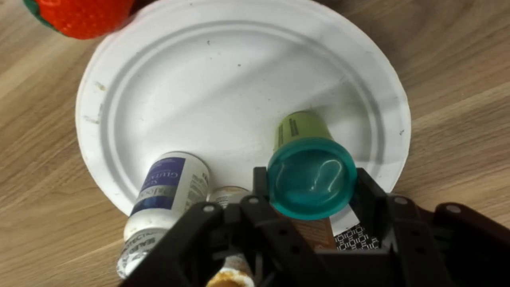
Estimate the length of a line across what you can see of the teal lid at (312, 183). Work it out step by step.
Actual size ≈ 4.6 cm
Edges: (312, 137), (312, 219)
Size in pixels = 219 - 137 = 82 px
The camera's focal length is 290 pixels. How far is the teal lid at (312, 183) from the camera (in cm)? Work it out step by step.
Distance = focal length * actual size / size in pixels = 290 * 4.6 / 82 = 16.3 cm
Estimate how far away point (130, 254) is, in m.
0.155
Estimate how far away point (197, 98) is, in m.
0.192
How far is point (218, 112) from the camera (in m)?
0.198
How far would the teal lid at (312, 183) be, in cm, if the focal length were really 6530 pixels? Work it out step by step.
Distance = focal length * actual size / size in pixels = 6530 * 4.6 / 82 = 366.3 cm
